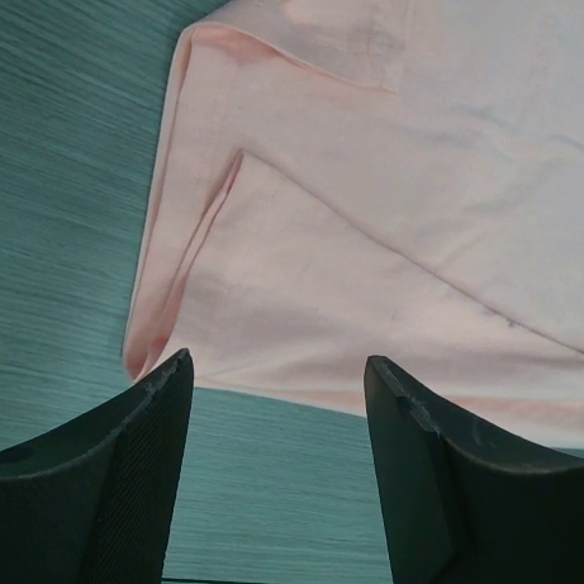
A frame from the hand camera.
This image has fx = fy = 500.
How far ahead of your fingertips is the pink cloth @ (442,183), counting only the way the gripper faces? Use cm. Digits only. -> 17.5
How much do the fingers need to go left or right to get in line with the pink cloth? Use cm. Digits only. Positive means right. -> 9.9
